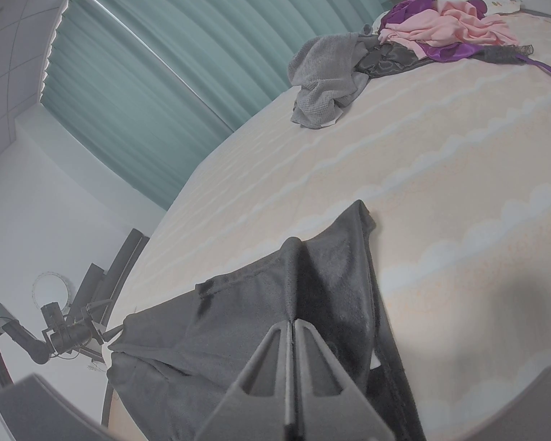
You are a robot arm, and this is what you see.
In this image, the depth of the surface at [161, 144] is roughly 178.3 centimetres.
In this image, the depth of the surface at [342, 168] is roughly 18.6 centimetres.
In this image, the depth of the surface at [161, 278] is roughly 38.8 centimetres.
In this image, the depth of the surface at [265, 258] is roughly 16.4 centimetres.
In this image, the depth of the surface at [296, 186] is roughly 22.5 centimetres.
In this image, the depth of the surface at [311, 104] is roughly 25.9 centimetres.
